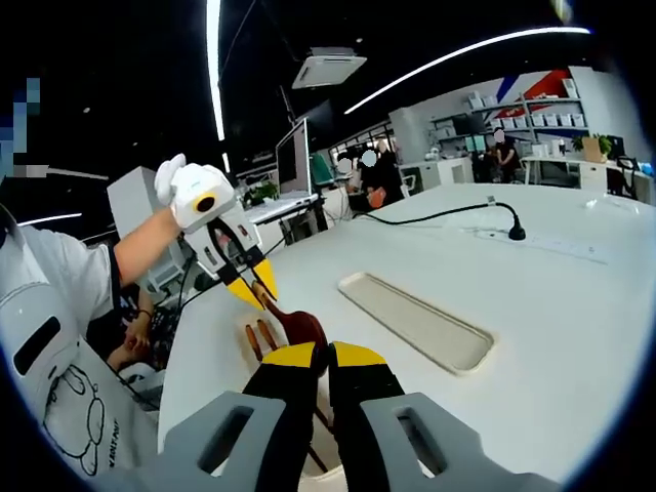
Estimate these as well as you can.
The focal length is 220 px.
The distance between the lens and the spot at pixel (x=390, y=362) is 0.17 m.
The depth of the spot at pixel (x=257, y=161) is 5.24 m.
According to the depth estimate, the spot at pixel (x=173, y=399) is 0.16 m from the camera.
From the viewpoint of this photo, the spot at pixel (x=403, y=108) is 4.67 m away.
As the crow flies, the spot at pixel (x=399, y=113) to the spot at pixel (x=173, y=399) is 6.43 m.
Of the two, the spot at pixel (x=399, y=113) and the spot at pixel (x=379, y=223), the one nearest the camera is the spot at pixel (x=379, y=223).
